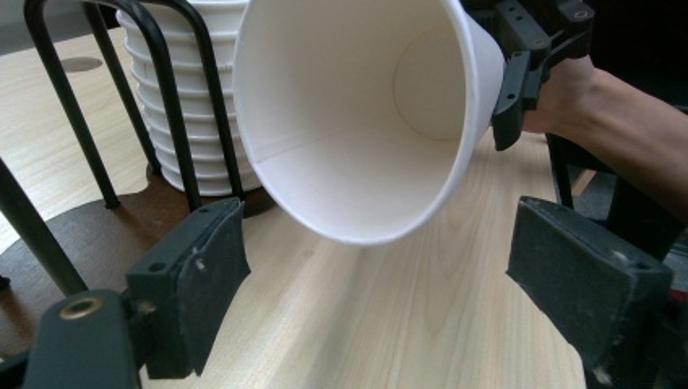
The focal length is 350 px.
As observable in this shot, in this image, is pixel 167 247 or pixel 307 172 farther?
pixel 307 172

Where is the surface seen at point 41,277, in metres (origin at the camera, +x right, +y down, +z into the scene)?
(-0.148, 0.041, 0.170)

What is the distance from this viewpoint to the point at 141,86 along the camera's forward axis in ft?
0.631

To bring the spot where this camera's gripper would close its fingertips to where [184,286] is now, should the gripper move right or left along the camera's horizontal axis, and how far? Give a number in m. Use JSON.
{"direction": "left", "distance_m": 0.040}

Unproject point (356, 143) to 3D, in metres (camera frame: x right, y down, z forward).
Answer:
(0.005, -0.023, 0.156)

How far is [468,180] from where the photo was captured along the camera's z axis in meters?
0.283

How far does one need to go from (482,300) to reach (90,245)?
21.6cm

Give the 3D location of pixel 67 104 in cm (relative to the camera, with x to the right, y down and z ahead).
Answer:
(-13.6, -4.4, 17.1)

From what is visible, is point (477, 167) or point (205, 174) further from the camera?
point (477, 167)

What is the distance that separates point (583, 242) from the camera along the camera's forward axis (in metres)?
0.069

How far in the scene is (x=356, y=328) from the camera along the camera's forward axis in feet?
0.580

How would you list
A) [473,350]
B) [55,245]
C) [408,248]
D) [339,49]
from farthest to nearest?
1. [408,248]
2. [473,350]
3. [339,49]
4. [55,245]

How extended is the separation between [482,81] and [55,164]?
299 mm

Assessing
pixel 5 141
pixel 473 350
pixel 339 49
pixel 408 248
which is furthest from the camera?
pixel 5 141

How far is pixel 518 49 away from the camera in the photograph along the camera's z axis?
16.0cm

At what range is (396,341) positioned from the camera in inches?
6.84

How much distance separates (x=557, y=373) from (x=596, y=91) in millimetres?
174

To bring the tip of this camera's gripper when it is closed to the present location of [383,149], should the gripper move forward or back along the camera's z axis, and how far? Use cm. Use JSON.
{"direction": "forward", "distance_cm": 4.6}

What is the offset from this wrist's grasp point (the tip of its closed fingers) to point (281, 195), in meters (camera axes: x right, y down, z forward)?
(-0.033, -0.007, 0.015)

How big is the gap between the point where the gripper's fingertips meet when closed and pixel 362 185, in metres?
0.030

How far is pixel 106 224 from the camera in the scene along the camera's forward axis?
0.657 feet

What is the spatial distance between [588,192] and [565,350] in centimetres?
136.7

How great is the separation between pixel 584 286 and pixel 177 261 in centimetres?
7.9

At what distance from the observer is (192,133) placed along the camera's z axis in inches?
7.75

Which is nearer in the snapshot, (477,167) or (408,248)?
(408,248)

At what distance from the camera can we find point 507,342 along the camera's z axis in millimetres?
177

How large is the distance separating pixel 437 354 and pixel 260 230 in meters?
0.124
